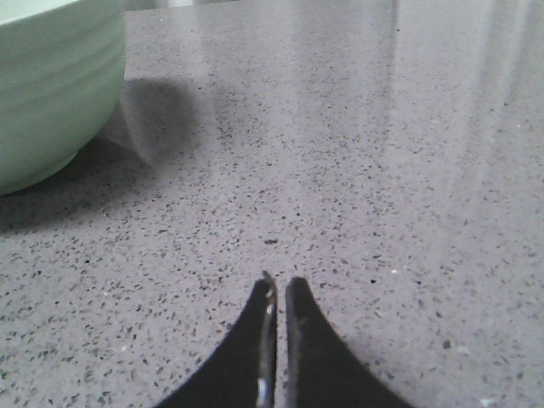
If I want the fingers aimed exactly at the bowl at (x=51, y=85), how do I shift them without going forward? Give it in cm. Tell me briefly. Roughly 10.1 centimeters to the left and 5.1 centimeters up.
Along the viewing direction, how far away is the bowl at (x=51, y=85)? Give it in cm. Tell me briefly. Depth: 19.1 centimeters.
